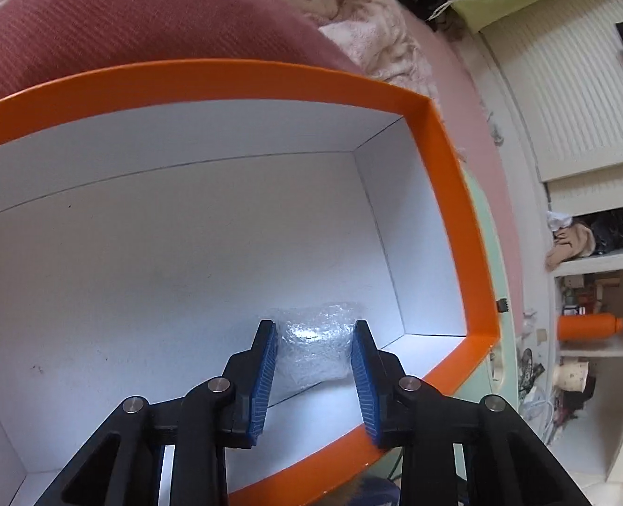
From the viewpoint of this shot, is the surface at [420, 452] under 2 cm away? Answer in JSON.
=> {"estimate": false}
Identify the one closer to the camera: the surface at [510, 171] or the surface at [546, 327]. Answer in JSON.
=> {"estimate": "surface at [546, 327]"}
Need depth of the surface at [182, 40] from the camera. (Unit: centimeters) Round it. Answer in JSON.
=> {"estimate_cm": 9}
